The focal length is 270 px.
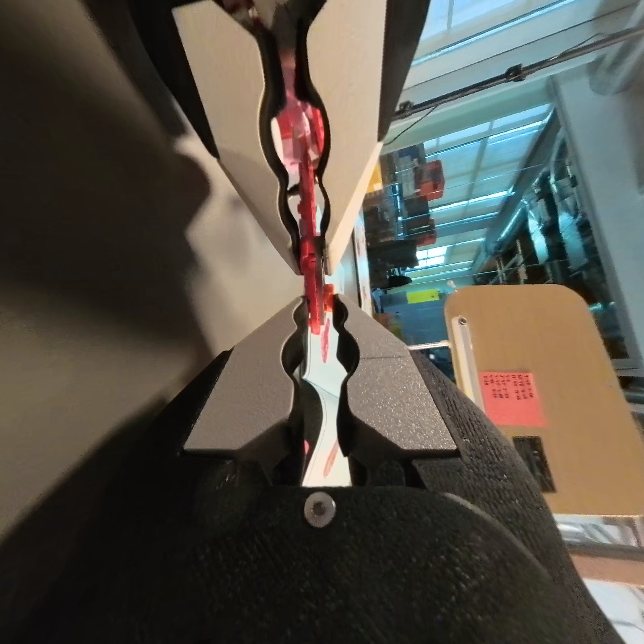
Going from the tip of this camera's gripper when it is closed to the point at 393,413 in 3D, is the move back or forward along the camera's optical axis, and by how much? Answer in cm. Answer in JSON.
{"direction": "back", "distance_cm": 8.1}

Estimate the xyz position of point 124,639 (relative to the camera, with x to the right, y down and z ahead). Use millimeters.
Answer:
(-27, 44, 37)

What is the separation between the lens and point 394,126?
3.134 meters

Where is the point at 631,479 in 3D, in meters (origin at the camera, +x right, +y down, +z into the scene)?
(0.416, 0.212, 0.363)

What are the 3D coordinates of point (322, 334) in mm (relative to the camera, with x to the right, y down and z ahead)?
(0, 13, 268)

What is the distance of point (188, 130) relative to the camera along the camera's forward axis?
0.128 m

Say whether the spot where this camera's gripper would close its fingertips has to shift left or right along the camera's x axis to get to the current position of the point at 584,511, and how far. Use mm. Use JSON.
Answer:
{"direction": "right", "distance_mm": 343}

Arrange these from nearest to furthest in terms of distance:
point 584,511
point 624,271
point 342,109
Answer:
1. point 342,109
2. point 584,511
3. point 624,271

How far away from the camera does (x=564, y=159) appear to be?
123.51 inches

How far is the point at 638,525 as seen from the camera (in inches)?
111.20

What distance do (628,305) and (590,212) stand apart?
0.888 meters

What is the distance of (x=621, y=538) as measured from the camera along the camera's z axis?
297.0cm

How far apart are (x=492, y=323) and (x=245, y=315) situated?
0.446m

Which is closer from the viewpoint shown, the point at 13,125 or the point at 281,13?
the point at 13,125

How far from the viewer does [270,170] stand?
107mm

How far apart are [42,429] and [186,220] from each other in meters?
0.090

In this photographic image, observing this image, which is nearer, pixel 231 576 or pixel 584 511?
pixel 231 576

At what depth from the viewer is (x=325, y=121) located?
101mm

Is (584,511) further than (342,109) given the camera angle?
Yes

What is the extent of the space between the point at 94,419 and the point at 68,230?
0.178ft

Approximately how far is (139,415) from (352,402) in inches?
2.81

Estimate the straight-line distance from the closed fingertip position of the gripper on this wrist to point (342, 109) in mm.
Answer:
85

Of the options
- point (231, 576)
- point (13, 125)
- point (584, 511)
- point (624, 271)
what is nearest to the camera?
point (231, 576)

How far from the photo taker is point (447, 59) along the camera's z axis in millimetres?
2782

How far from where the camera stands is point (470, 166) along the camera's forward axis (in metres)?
4.383

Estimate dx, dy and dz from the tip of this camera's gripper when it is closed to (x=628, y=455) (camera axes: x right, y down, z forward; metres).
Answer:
(0.424, 0.198, 0.220)

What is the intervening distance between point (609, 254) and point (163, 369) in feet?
11.135
